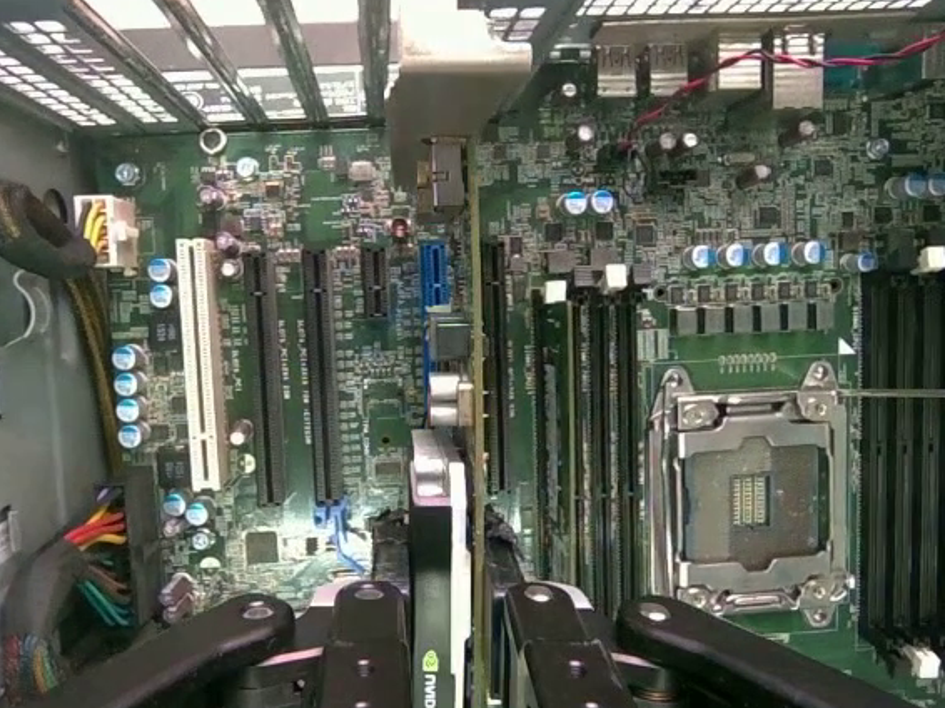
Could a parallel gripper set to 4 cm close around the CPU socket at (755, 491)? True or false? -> false
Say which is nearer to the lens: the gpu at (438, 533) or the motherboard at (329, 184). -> gpu
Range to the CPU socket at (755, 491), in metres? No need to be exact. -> 0.24
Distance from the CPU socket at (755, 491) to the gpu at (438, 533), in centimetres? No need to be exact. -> 17
